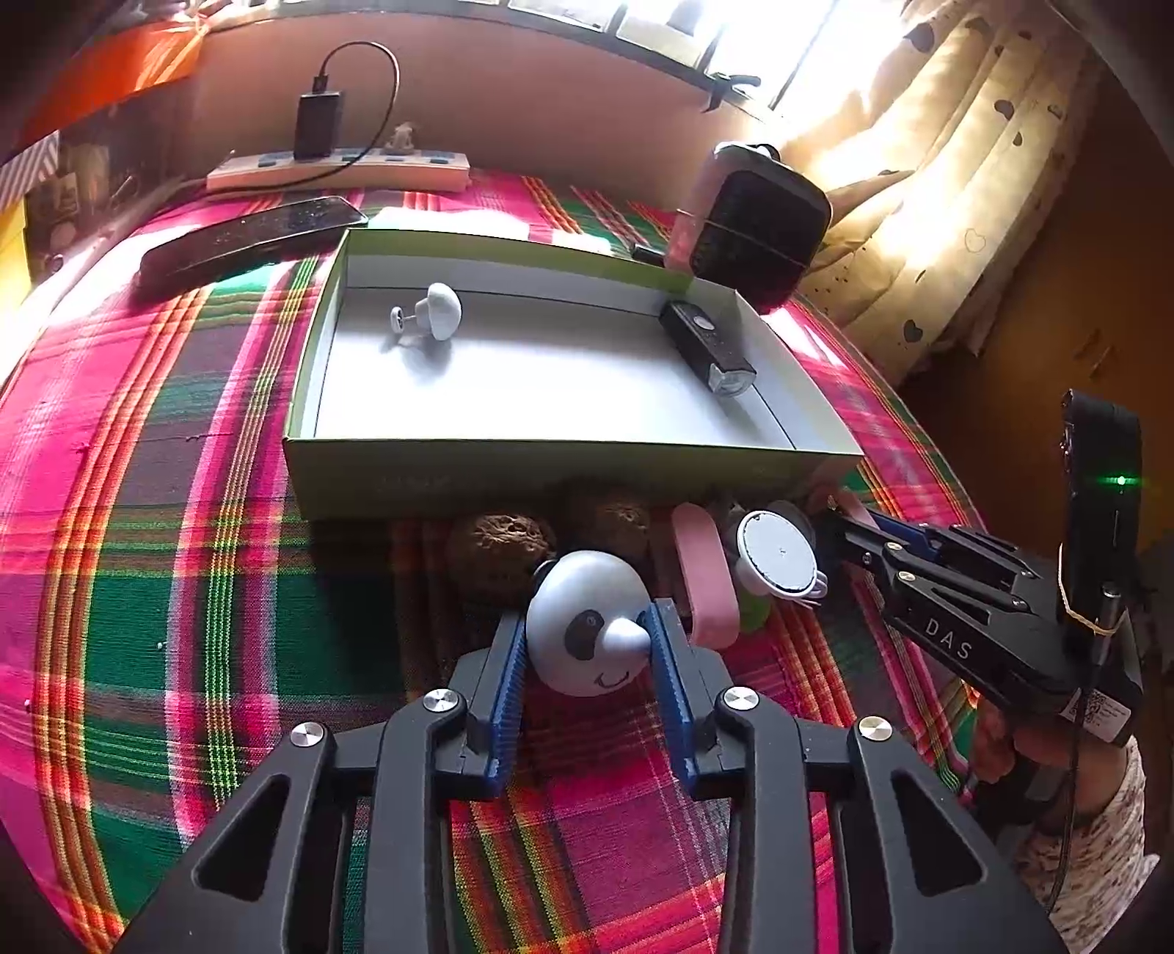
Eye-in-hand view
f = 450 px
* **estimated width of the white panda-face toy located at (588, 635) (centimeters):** 2.9
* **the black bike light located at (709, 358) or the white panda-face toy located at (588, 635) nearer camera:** white panda-face toy
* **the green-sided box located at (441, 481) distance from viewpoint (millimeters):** 124
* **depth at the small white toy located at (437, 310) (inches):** 6.9
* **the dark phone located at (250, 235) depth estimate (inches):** 7.3
